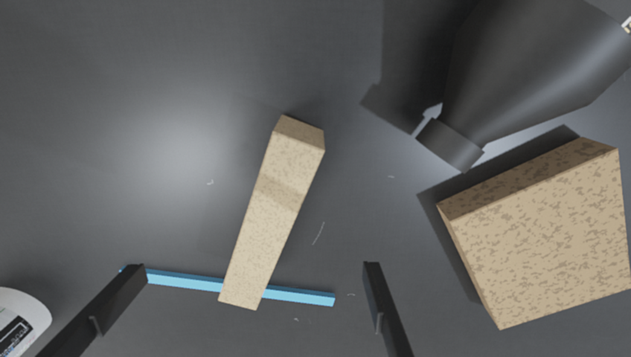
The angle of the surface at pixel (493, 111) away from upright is 56 degrees.
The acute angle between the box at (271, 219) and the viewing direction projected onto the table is 21 degrees.
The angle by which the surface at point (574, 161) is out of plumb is 0 degrees.
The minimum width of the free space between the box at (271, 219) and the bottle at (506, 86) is 0.05 meters.
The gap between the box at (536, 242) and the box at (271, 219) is 0.09 meters.
